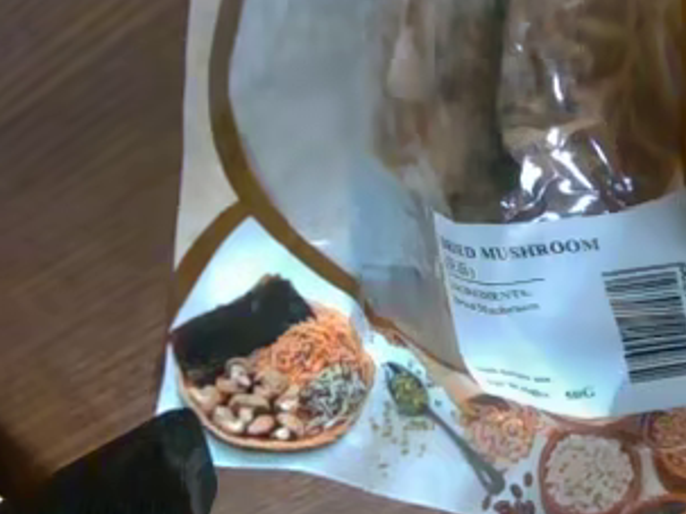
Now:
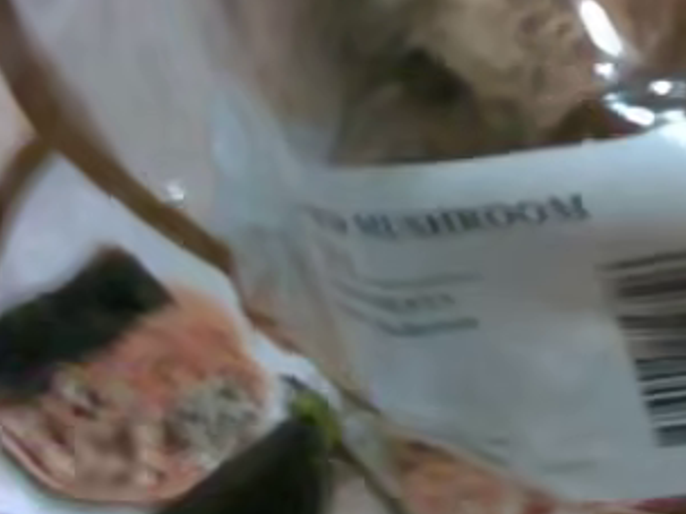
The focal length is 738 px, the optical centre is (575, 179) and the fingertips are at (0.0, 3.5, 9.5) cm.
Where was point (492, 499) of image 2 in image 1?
[527, 433]
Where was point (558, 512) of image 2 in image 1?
[570, 435]
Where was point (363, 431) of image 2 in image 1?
[442, 396]
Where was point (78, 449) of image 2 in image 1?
[238, 413]
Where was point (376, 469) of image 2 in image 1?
[450, 423]
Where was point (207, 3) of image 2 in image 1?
[388, 129]
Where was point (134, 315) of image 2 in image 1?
[285, 323]
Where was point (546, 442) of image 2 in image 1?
[571, 378]
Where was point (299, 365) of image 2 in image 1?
[400, 353]
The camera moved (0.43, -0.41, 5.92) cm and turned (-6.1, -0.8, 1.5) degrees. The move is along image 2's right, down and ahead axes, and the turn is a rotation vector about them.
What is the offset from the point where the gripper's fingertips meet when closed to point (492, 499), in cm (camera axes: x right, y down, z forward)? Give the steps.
Same point in image 1: (527, 433)
Lens distortion: small
With the camera's turn undone = (527, 433) rotated by (6.1, 0.8, -1.5) degrees = (544, 349)
Shift in y = 349 − 499 = -150 px
Pixels from centre = 349 − 179 = 170 px
Depth = (focal length × move down − pixels from centre × move ahead) ÷ shift = (738 × (-0.41) − 170 × 5.92) ÷ (-150) = (-302.58 − 1006.4) ÷ (-150) = -1308.98 ÷ (-150) = 8.7 cm
Right of the camera = (x − centre x) × depth ÷ focal length = (492 − 575) × 8.7 ÷ 738 = -1.0 cm
Down from the camera = (y − centre y) × depth ÷ focal length = (499 − 179) × 8.7 ÷ 738 = 3.8 cm
Offset = (right, down, depth) − fingertips = (-1.0, 3.8, 8.7) − (0.0, 3.5, 9.5) = (-1.0, 0.3, -0.8) cm
Would the fingertips close on that exact spot? yes
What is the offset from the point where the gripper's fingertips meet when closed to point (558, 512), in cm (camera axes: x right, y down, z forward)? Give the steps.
Same point in image 1: (570, 435)
Lens distortion: small
With the camera's turn undone = (570, 435) rotated by (6.1, 0.8, -1.5) degrees = (586, 350)
Shift in y = 350 − 512 = -162 px
Pixels from centre = 350 − 179 = 171 px
Depth = (focal length × move down − pixels from centre × move ahead) ÷ shift = (738 × (-0.41) − 171 × 5.92) ÷ (-162) = (-302.58 − 1012.32) ÷ (-162) = -1314.9 ÷ (-162) = 8.1 cm
Right of the camera = (x − centre x) × depth ÷ focal length = (558 − 575) × 8.1 ÷ 738 = -0.2 cm
Down from the camera = (y − centre y) × depth ÷ focal length = (512 − 179) × 8.1 ÷ 738 = 3.7 cm
Offset = (right, down, depth) − fingertips = (-0.2, 3.7, 8.1) − (0.0, 3.5, 9.5) = (-0.2, 0.2, -1.4) cm
Would the fingertips close on that exact spot? yes
